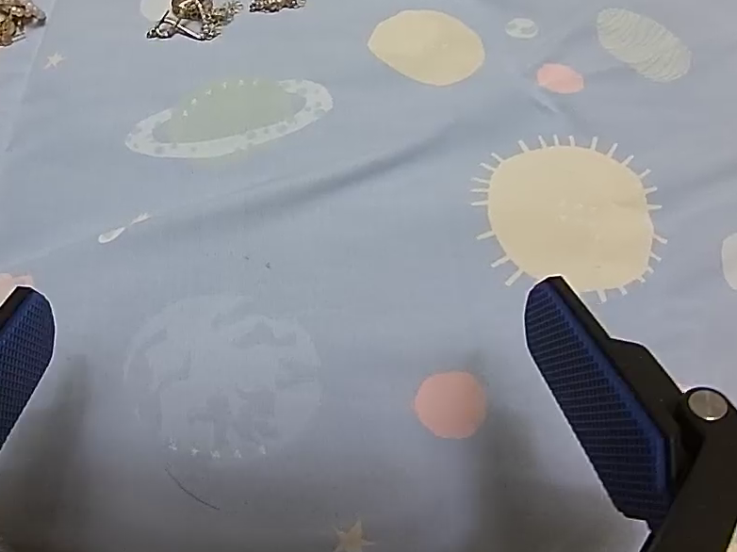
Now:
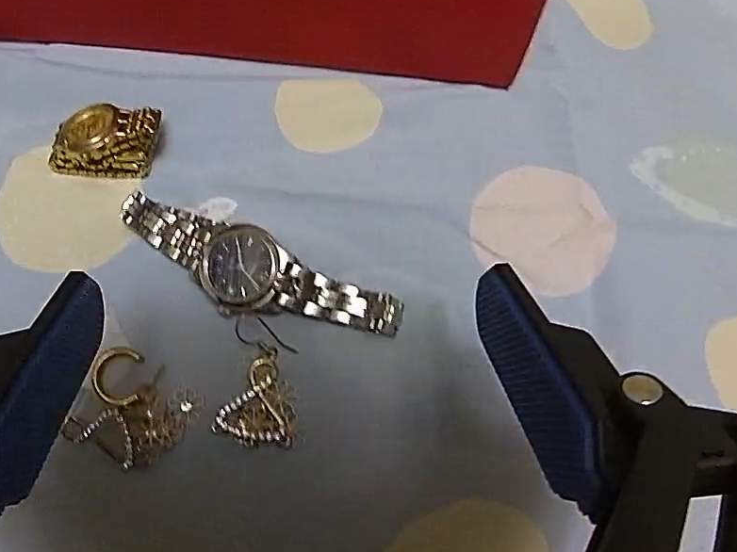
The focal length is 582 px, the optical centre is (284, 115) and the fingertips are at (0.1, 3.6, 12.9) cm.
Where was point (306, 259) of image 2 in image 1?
out of view
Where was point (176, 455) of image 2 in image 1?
[231, 26]
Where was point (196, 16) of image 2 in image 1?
out of view
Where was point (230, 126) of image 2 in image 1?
out of view
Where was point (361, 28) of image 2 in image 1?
out of view
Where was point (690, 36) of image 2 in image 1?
out of view
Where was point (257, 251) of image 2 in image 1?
out of view
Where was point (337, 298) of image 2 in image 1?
out of view
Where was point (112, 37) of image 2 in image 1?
out of view
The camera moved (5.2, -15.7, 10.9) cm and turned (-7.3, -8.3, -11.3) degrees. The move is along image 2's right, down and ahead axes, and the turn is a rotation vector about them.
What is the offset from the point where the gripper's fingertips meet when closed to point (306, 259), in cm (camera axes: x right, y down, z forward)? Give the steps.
Match in image 1: out of view, so can't triangulate
Depth ≈ 16.1 cm
Right of the camera = (x − centre x) × depth ÷ focal length = (306 − 284) × 16.1 ÷ 582 = 0.6 cm
Down from the camera = (y − centre y) × depth ÷ focal length = (259 − 115) × 16.1 ÷ 582 = 4.0 cm
From the fingertips = (right, down, depth) − fingertips = (0.6, 4.0, 16.1) − (0.1, 3.6, 12.9) = (0.5, 0.4, 3.2) cm
If I closed now, would that point be between the fingertips? no
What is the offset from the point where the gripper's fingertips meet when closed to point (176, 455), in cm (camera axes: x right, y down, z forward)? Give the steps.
Match in image 1: (231, 26)
Lens distortion: too large to triangulate
Depth ≈ 12.9 cm
Right of the camera ≈ -2.8 cm
Down from the camera ≈ 8.7 cm
From the fingertips = (right, down, depth) − fingertips = (-2.8, 8.7, 12.9) − (0.1, 3.6, 12.9) = (-2.9, 5.1, 0.0) cm
If I closed now, would that point be between the fingertips? no
